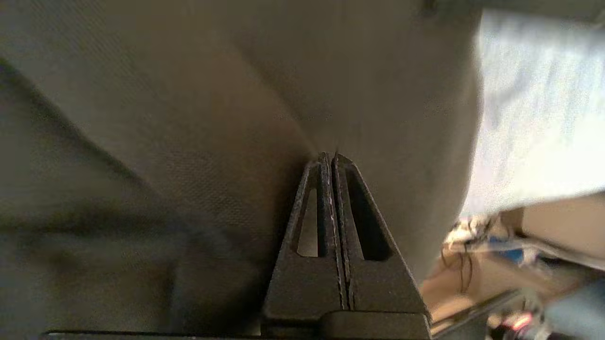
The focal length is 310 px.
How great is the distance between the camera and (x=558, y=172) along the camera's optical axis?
1.430 ft

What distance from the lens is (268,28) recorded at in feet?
0.597

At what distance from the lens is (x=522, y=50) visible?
0.330m

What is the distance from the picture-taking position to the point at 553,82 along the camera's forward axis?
0.368 m

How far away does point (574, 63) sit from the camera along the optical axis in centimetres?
37.5

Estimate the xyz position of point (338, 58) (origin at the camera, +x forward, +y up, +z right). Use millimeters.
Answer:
(187, 72, 22)

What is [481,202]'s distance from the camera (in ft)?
1.258

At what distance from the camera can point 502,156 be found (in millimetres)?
370

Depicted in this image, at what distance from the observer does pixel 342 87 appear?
188mm

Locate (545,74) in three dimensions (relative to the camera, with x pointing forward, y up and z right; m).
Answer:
(0.358, 0.119, 0.287)

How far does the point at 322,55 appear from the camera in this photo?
18.8 cm

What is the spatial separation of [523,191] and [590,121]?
0.142 meters

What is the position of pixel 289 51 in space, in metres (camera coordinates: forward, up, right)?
(0.191, 0.077, -0.008)
